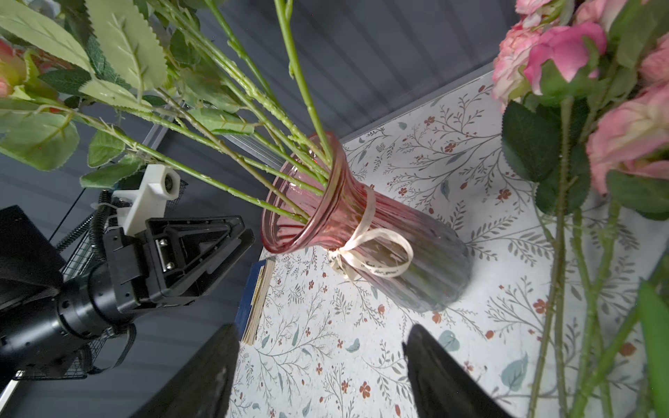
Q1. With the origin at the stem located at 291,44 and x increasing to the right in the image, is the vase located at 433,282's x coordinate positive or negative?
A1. Positive

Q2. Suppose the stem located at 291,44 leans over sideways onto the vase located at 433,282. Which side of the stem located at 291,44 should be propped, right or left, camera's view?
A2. Right

